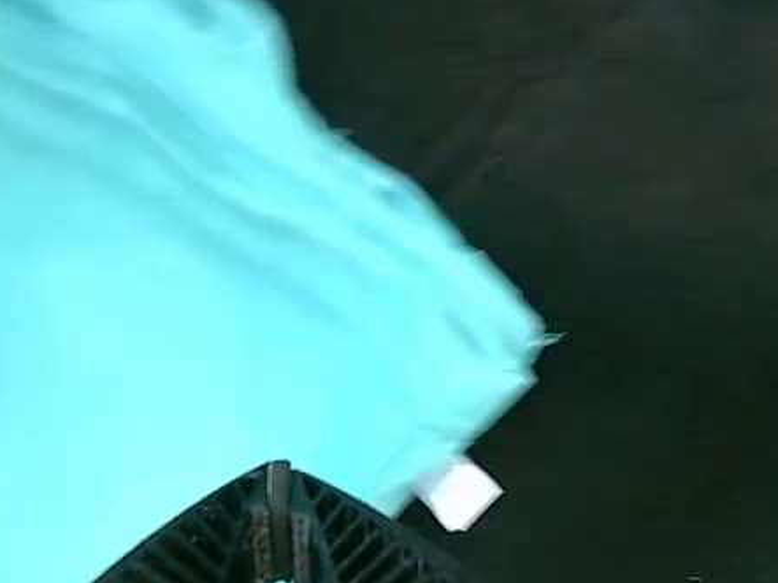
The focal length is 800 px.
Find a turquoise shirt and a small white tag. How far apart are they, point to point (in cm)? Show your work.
Turquoise shirt: at (113, 266), depth ≈ 18.6 cm
Small white tag: at (461, 492), depth ≈ 19.3 cm
Difference across the image ≈ 9.8 cm
Depth difference = 19.3 - 18.6 = 0.7 cm
Distance = sqrt(difference across the image^2 + depth difference^2) = sqrt(9.8^2 + 0.7^2) = 9.8 cm
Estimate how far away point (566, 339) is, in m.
0.183
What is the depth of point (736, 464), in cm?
18.8
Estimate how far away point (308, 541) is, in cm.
11.7
